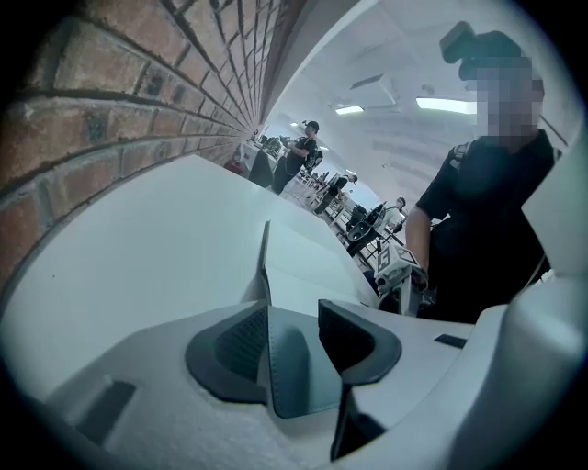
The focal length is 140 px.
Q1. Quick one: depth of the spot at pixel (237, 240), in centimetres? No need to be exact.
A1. 22 centimetres.

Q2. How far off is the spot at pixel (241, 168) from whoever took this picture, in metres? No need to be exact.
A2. 1.46 metres.

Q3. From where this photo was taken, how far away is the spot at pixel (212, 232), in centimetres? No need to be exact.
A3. 19 centimetres.

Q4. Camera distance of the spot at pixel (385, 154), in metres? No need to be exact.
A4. 3.60 metres.

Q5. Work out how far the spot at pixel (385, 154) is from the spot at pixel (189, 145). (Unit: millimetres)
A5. 5115 millimetres.

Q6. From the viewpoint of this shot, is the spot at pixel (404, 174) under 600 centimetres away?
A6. Yes.

